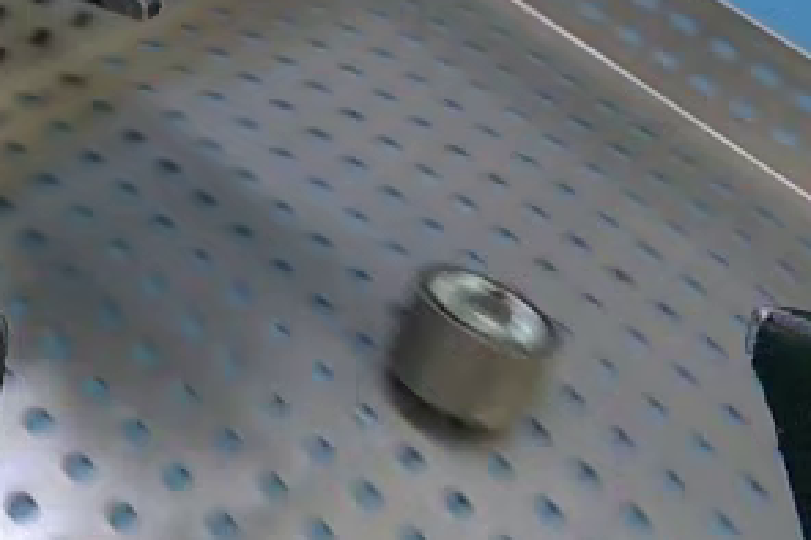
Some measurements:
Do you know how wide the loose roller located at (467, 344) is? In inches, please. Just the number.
1.4
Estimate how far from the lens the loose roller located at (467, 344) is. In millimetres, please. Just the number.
244
